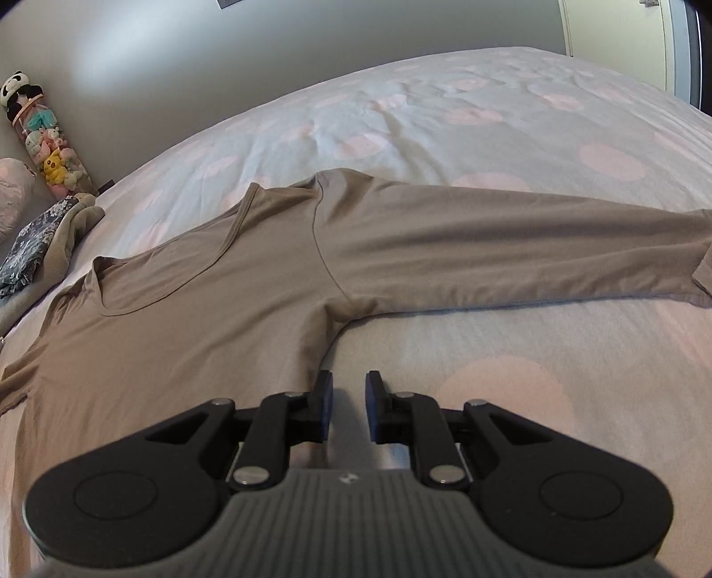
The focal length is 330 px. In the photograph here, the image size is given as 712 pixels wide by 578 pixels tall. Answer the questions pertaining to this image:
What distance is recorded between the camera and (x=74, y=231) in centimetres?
50.9

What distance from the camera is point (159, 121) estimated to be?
1.431 metres

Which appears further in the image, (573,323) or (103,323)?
(103,323)

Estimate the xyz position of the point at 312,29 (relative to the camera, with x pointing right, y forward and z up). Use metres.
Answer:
(-0.181, 1.228, 1.333)

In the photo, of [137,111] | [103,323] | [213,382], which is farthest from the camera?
[137,111]

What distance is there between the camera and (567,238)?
0.609ft

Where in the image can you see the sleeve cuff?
(703, 271)

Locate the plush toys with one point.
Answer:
(45, 142)

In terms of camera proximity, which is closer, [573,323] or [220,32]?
[573,323]

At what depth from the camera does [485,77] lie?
0.478 meters

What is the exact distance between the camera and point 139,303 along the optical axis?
288mm

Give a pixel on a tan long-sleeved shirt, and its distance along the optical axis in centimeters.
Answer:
(200, 311), 24.8 centimeters

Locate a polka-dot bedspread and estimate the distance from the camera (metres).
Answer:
(512, 356), 0.151 metres

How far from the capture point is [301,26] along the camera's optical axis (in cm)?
120.9

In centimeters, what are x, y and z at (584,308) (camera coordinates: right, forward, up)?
(13.0, 15.2, -0.4)

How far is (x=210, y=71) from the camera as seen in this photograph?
1301 millimetres

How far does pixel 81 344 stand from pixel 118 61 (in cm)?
184.5

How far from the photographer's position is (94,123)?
131.2 cm

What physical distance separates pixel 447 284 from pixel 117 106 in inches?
80.89

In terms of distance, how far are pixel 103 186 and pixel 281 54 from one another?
136.3 centimetres

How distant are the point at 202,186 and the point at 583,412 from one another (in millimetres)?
520
